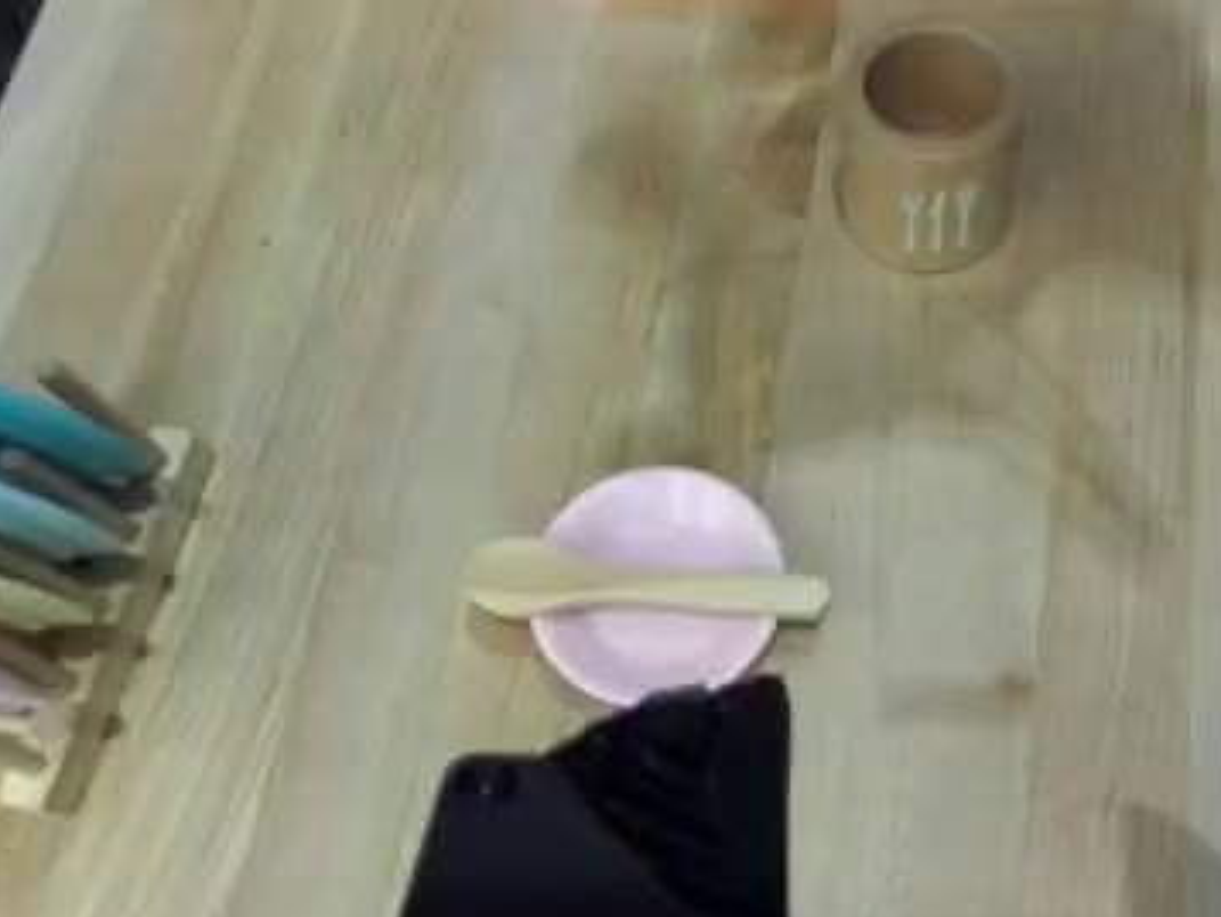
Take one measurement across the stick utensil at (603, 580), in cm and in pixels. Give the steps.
True span ≈ 10.9 cm
Opposite edges: (466, 579), (826, 583)
Span in the image = √((826 − 466)² + (583 − 579)²) = 360 px
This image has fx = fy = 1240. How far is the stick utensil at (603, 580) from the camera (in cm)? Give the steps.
Distance = focal length × true span / span in the image = 1240 × 10.9 / 360 = 37.5 cm
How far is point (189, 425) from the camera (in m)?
0.425
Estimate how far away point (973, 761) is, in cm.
37.0
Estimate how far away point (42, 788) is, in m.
0.367
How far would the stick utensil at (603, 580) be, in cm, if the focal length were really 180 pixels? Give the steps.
Distance = focal length × true span / span in the image = 180 × 10.9 / 360 = 5.5 cm
